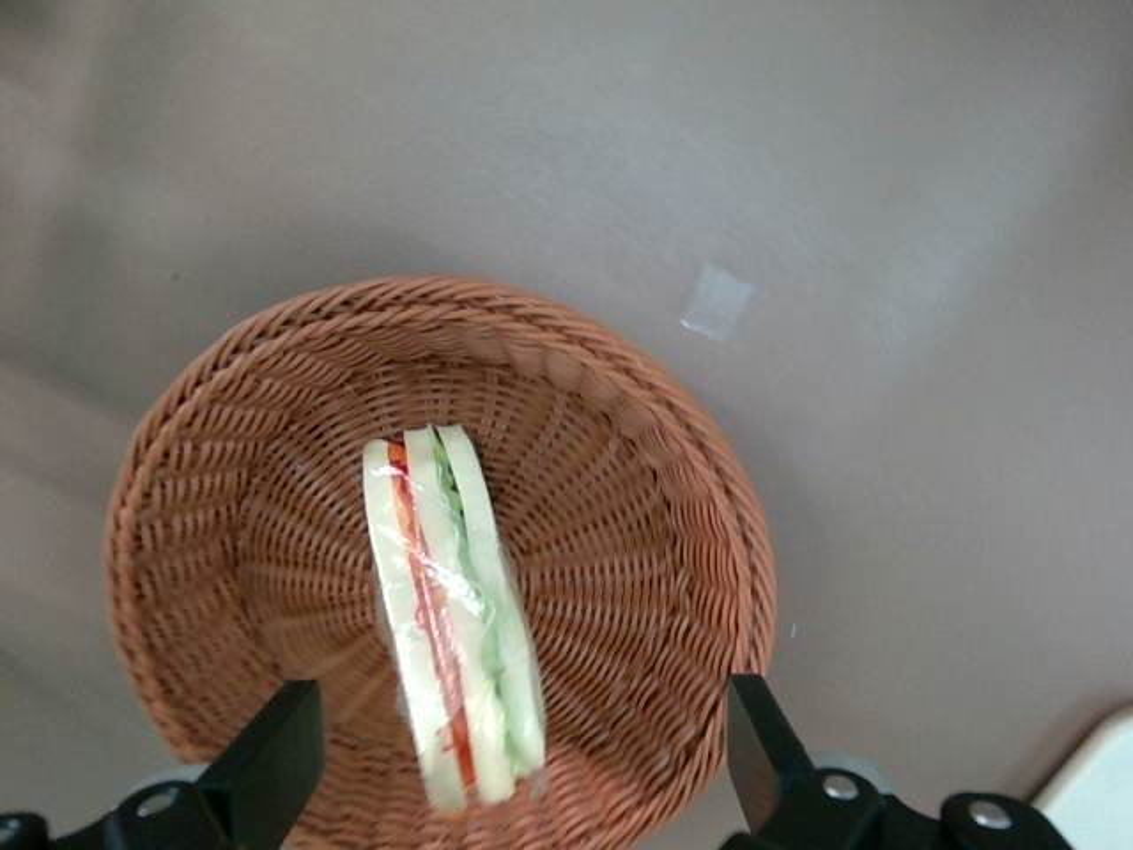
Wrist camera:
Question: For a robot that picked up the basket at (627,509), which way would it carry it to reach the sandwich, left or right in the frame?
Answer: Left.

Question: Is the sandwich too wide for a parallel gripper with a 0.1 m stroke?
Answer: No.

